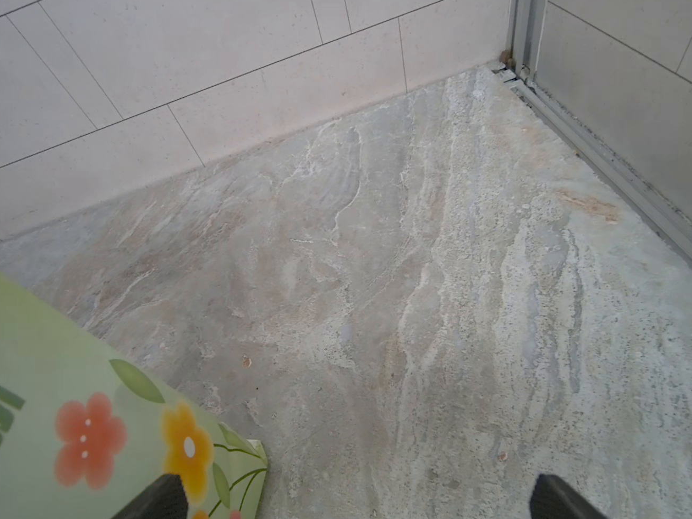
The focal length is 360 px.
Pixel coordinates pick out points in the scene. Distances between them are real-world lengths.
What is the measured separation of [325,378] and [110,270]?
0.994 ft

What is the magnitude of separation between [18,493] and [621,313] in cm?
32.2

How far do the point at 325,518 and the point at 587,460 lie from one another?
0.158 m

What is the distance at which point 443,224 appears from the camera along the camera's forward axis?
1.085ft

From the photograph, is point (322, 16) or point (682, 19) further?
point (322, 16)

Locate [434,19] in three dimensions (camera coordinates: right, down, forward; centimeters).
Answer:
(11.3, -28.0, 47.3)

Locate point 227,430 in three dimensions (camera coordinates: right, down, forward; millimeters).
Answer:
(-71, 97, 209)

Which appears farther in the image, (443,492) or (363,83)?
(363,83)

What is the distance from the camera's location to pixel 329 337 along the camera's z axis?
0.286m

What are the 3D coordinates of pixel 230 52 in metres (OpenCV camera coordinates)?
(-0.139, -0.232, 0.459)

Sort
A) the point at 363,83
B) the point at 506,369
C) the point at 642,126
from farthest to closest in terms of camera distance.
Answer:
the point at 363,83 > the point at 642,126 > the point at 506,369

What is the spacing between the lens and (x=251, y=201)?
429 millimetres

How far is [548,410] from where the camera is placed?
215 mm

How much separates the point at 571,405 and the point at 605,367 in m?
0.035

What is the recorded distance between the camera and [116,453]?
137mm

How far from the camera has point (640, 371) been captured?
0.215m

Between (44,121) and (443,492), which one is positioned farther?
(44,121)

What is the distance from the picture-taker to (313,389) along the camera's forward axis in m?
0.263

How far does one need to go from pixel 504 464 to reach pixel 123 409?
0.670 feet

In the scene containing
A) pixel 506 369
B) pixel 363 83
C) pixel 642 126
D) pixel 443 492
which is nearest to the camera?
pixel 443 492

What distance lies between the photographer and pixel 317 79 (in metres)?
0.496

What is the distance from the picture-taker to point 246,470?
0.210 meters

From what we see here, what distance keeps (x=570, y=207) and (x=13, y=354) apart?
0.363 m
